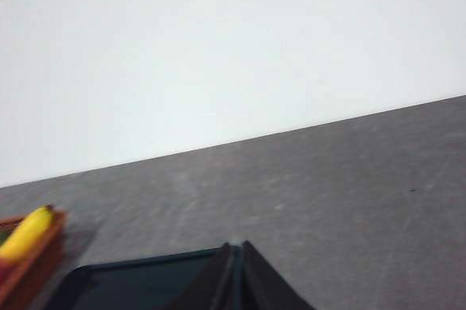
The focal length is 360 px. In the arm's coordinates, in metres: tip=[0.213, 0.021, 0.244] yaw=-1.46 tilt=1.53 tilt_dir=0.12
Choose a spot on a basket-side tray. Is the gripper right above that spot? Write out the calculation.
Basket-side tray: pixel (133, 301)
Going straight down, the gripper lands: below the image
Gap right in the image ≈ -0.192 m
Gap up in the image ≈ 0.239 m
Image right, in the arm's axes = (cos(yaw), sin(yaw)) = (cos(-1.46), sin(-1.46)) = (0.111, -0.994)
Image up, in the arm's axes = (-sin(yaw), cos(yaw)) = (0.994, 0.111)
Move = gap right * image right + gap up * image up = -0.192 * (0.111, -0.994) + 0.239 * (0.994, 0.111) = (0.216, 0.217) m
Target = tip + move = (0.213, 0.021) + (0.216, 0.217) = (0.429, 0.238) m
Distance to move = sqrt(0.216^2 + 0.217^2) = 0.306 m
Lined up (within 0.02 m)? 0.306 >= 0.02, so no
